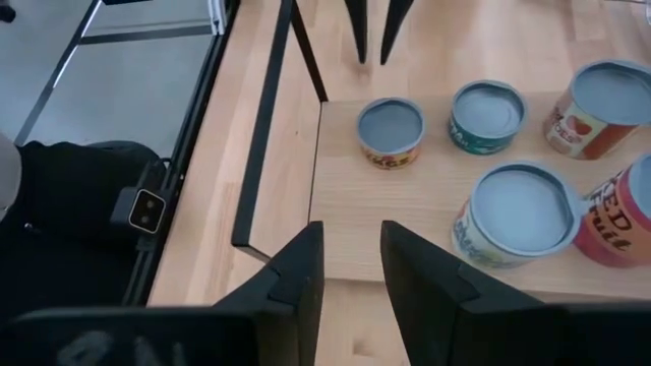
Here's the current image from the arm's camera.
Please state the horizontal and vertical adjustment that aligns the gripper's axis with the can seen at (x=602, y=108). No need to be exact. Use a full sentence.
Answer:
The in-plane displacement between the gripper axis and the can seen at (x=602, y=108) amounts to 21 centimetres to the right and 2 centimetres up.
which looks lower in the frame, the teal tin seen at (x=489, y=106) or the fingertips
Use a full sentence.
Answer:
The fingertips are lower in the frame.
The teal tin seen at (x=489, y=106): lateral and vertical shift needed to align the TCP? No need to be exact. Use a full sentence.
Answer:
To center the teal tin on the tool axis, the gripper moves 14 centimetres to the right and 2 centimetres up.
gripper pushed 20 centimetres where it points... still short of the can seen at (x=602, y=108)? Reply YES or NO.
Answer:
NO
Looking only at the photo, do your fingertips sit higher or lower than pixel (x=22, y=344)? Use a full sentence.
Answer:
The fingertips are higher in the photo.
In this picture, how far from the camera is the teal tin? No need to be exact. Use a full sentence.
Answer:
The teal tin sits 31 centimetres from the camera.
